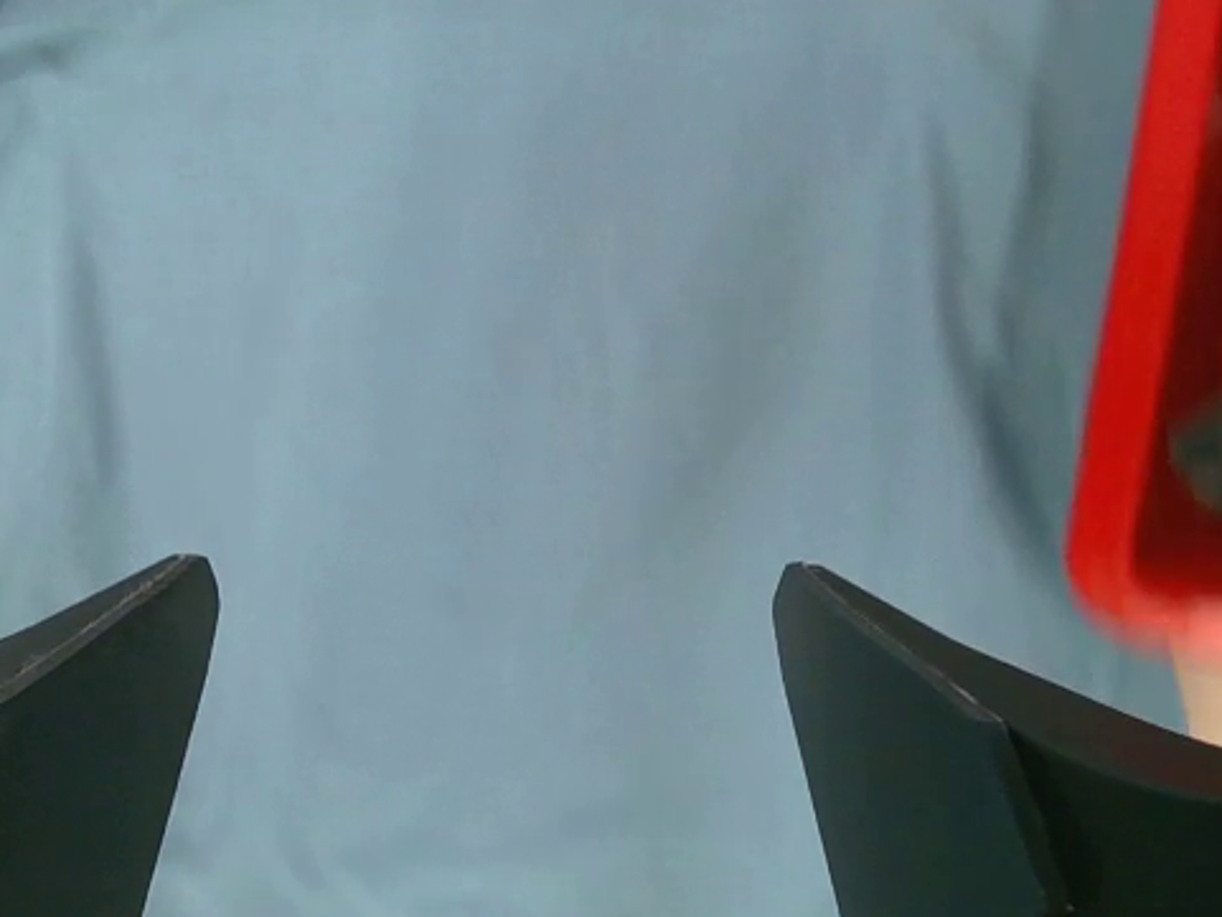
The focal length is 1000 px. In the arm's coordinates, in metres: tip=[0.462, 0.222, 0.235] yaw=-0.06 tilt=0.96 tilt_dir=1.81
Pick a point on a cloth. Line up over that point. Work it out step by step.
Cloth: pixel (517, 295)
Where the gripper would land: (735, 527)
Offset right in the picture: about -0.081 m
Offset up in the picture: about 0.086 m
Picture right, in the arm's axes = (cos(yaw), sin(yaw)) = (cos(-0.06), sin(-0.06)) = (0.998, -0.060)
Picture up, in the arm's axes = (-sin(yaw), cos(yaw)) = (0.060, 0.998)
Move = offset right * picture right + offset up * picture up = -0.081 * (0.998, -0.060) + 0.086 * (0.060, 0.998) = (-0.076, 0.091) m
Target = tip + move = (0.462, 0.222) + (-0.076, 0.091) = (0.386, 0.313) m
Distance to move = sqrt((-0.076)^2 + 0.091^2) = 0.119 m
Lined up before the move (within 0.02 m)? 0.119 >= 0.02, so no
